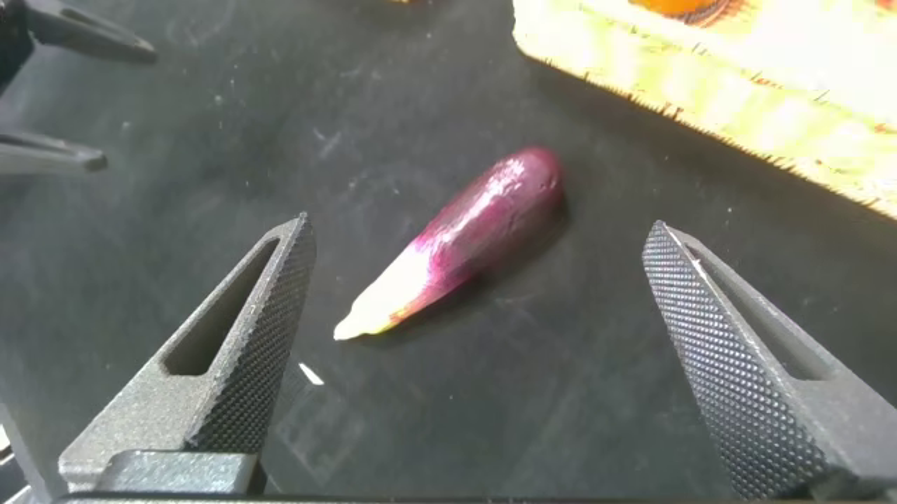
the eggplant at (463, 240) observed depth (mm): 257
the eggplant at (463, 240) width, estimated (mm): 40
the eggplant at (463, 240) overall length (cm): 16
